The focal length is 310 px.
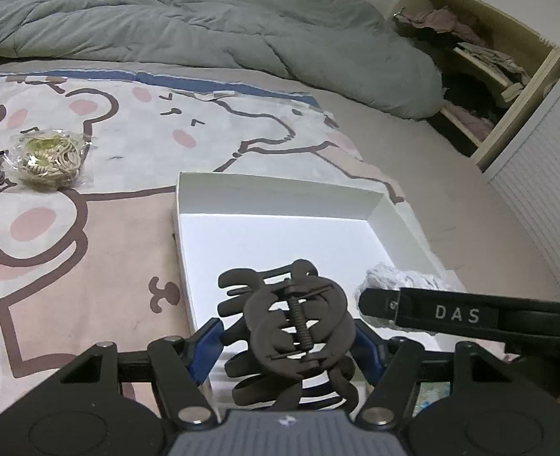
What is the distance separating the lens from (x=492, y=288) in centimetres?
49.3

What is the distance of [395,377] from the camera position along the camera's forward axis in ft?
0.235

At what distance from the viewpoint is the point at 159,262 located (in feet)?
0.842

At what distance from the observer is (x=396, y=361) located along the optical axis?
8.1 cm

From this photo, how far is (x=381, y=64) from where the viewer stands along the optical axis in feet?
3.035

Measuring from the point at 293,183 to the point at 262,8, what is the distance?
742mm

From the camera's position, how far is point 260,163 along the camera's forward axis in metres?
0.426

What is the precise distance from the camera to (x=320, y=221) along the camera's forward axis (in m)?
0.381

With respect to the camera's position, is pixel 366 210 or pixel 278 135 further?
pixel 278 135

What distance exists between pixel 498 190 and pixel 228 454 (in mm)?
1207

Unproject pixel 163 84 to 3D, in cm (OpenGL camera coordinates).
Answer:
(-21.1, 26.4, -49.4)

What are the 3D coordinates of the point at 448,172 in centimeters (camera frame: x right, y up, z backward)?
(49.2, 17.2, -80.8)

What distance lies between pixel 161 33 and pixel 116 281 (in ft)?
1.974

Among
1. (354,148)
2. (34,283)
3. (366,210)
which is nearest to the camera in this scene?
(34,283)

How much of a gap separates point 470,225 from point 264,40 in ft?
2.233

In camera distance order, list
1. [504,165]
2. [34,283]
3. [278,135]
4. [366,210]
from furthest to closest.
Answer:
[504,165], [278,135], [366,210], [34,283]

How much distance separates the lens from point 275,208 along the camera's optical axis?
35.2 cm

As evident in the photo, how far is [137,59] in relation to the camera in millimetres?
557

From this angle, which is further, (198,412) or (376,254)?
(376,254)

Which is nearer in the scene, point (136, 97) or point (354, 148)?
point (136, 97)

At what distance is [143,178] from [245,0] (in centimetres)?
79.8

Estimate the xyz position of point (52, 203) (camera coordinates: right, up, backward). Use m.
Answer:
(-0.224, 0.029, -0.246)

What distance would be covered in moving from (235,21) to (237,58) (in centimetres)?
10.6
